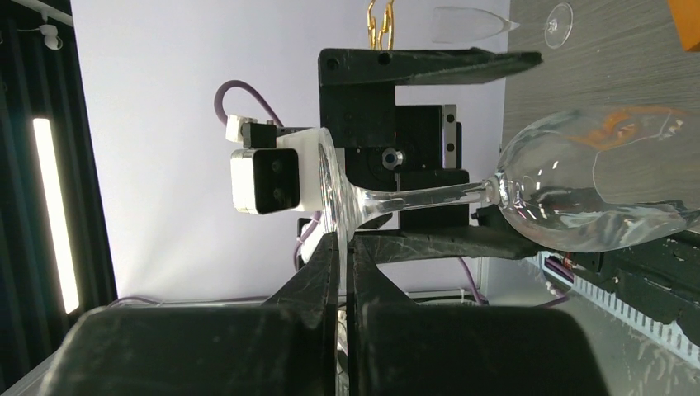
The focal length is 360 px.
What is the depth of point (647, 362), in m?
0.436
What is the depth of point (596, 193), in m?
0.148
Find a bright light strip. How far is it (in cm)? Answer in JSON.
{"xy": [54, 214], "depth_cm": 203.6}
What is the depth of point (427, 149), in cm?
25.7
